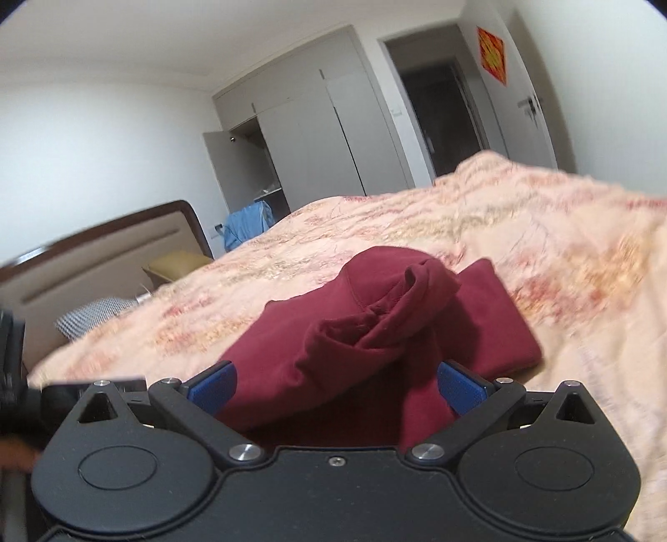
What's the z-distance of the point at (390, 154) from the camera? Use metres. The camera is 2.76 m from the point at (390, 154).
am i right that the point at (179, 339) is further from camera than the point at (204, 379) Yes
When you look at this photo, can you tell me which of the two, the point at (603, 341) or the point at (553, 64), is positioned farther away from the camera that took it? The point at (553, 64), by depth.
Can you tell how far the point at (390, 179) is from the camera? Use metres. That's 2.86 m.
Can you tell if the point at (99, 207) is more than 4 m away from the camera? No
